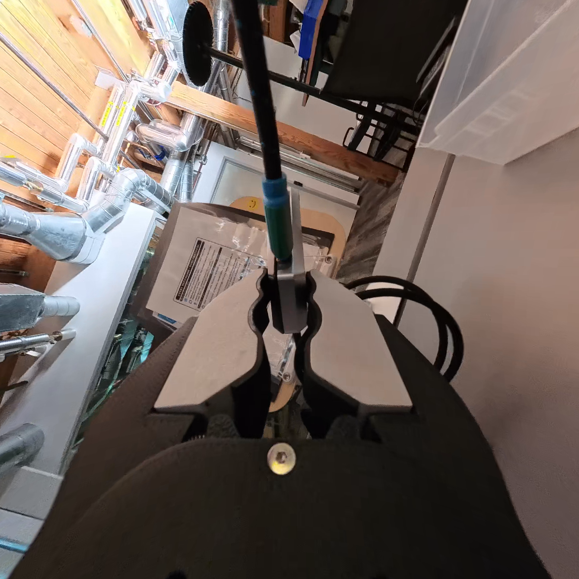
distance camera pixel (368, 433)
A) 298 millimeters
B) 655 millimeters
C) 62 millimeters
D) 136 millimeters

C

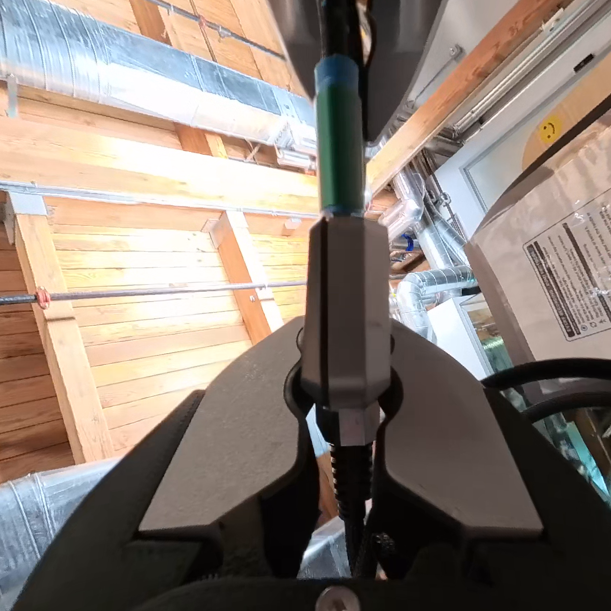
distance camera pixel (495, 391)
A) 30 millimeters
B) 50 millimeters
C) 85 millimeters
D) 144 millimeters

C

